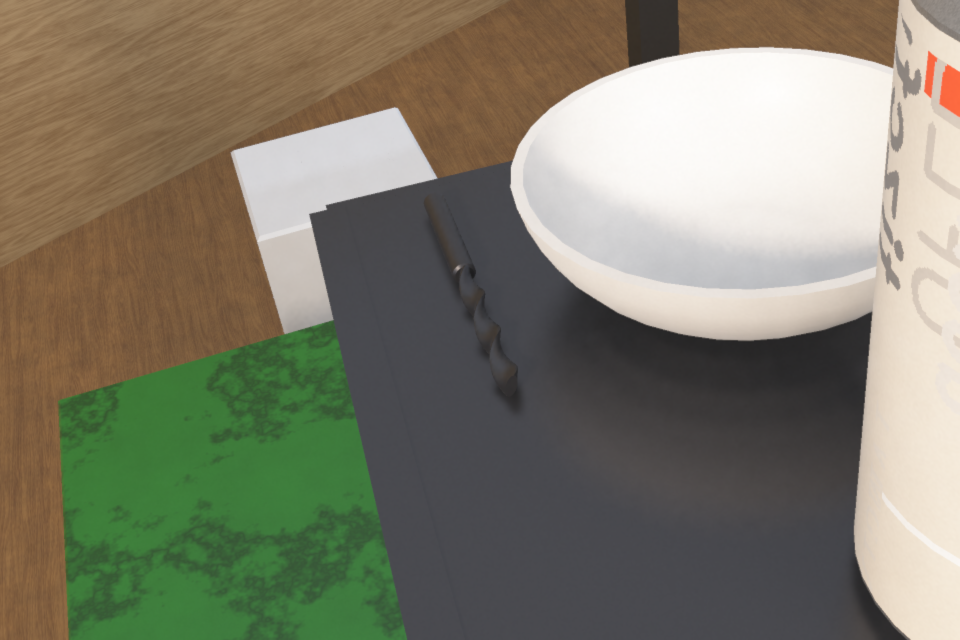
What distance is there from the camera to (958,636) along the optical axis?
0.203 m

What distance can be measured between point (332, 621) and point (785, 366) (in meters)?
0.409

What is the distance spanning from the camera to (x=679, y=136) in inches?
13.29

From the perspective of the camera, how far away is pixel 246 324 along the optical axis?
2.279 meters

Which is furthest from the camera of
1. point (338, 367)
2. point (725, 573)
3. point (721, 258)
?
point (338, 367)

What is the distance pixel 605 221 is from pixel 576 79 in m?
2.602

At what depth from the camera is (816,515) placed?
0.804 ft

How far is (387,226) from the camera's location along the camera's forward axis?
0.348m

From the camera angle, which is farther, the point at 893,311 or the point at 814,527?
the point at 814,527

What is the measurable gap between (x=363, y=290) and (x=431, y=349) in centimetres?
3.3

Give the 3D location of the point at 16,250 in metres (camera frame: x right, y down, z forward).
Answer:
(-0.969, -0.145, 2.556)

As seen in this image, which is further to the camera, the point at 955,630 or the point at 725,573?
the point at 725,573

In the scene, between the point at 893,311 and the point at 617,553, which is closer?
the point at 893,311

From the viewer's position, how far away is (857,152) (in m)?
0.321

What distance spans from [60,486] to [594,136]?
6.052 ft

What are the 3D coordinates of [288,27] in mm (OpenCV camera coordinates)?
(-439, -671, 2805)

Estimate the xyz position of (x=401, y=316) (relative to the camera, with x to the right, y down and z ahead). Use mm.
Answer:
(-20, -1, 314)

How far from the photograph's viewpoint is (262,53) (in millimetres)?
2784

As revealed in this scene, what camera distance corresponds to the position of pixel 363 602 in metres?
0.640

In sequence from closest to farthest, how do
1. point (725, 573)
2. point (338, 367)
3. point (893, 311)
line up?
point (893, 311) → point (725, 573) → point (338, 367)

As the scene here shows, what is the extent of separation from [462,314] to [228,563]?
0.410 metres

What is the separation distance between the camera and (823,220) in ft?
1.037

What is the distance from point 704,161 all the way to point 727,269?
0.044 m
